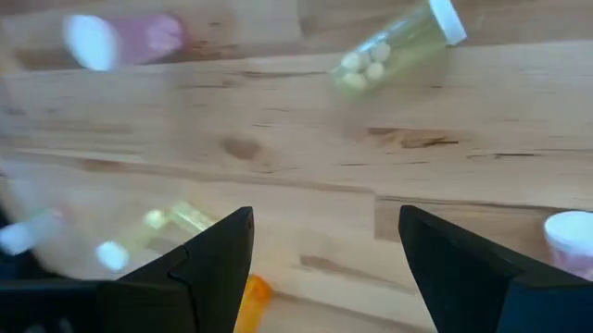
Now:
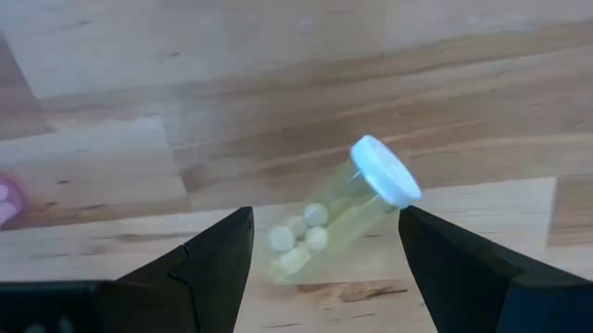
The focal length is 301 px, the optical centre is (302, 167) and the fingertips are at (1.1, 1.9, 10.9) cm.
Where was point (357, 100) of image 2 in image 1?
out of view
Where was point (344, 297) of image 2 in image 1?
[404, 143]
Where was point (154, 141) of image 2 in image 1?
out of view
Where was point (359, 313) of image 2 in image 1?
[416, 159]
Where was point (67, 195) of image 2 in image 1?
[214, 35]
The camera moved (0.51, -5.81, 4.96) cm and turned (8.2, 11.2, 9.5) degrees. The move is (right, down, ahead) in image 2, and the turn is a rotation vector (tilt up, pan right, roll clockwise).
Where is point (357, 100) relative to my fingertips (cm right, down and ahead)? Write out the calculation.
Match in image 1: out of view, so can't triangulate
Depth ≈ 10.8 cm
Right of the camera = (x - centre x) × depth / focal length = (357 - 302) × 10.8 / 301 = 2.0 cm
Down from the camera = (y - centre y) × depth / focal length = (100 - 167) × 10.8 / 301 = -2.4 cm
From the fingertips = (right, down, depth) - fingertips = (2.0, -2.4, 10.8) - (1.1, 1.9, 10.9) = (0.9, -4.3, -0.1) cm
Between the fingers? no
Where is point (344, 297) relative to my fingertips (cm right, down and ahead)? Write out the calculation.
Match in image 1: (404, 143)
Lens distortion: small
Corrected for the turn = (404, 143) rotated by (-8.2, -11.2, -9.5) degrees = (340, 175)
Shift in y = 175 - 297 = -122 px
Pixels from centre = 175 - 167 = 8 px
Depth = (focal length × move down - pixels from centre × move ahead) / shift = (301 × (-5.81) - 8 × 4.96) / (-122) = (-1748.81 - 39.68) / (-122) = -1788.49 / (-122) = 14.7 cm
Right of the camera = (x - centre x) × depth / focal length = (344 - 302) × 14.7 / 301 = 2.1 cm
Down from the camera = (y - centre y) × depth / focal length = (297 - 167) × 14.7 / 301 = 6.3 cm
From the fingertips = (right, down, depth) - fingertips = (2.1, 6.3, 14.7) - (1.1, 1.9, 10.9) = (1.0, 4.4, 3.8) cm
Between the fingers? no
